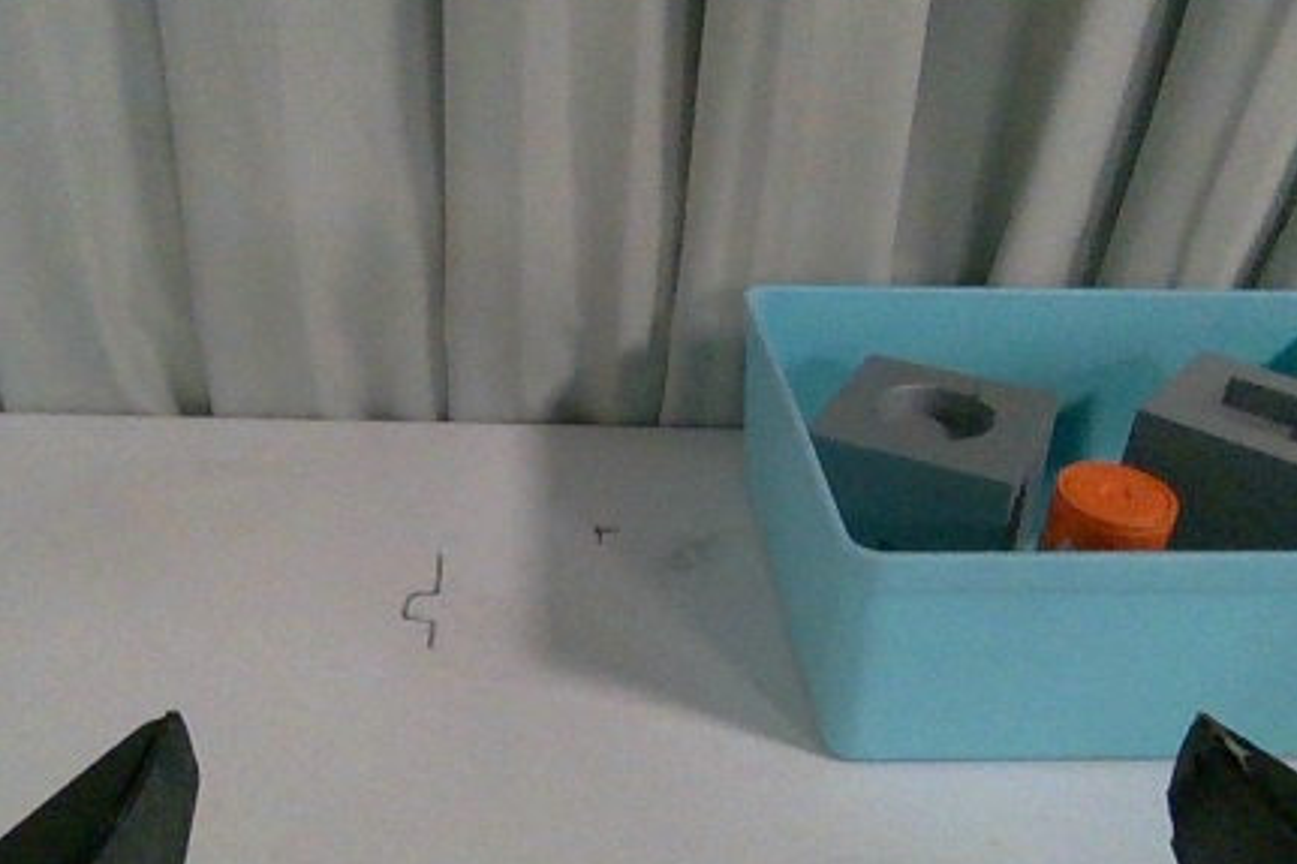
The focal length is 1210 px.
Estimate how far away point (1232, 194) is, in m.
0.60
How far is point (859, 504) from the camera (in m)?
0.51
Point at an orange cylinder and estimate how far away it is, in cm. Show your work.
Pixel: (1108, 507)
Opposite edges: (1051, 505), (1178, 505)
Size in the image = 1178 - 1051 = 127 px
Real size ~ 4.7 cm
Depth = focal length * real size / size in the image = 1210 * 4.7 / 127 = 44.8 cm
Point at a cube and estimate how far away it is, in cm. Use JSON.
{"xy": [1268, 459], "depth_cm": 49.6}
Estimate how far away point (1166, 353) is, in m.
0.62
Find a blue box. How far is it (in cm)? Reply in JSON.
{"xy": [895, 678], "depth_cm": 43.0}
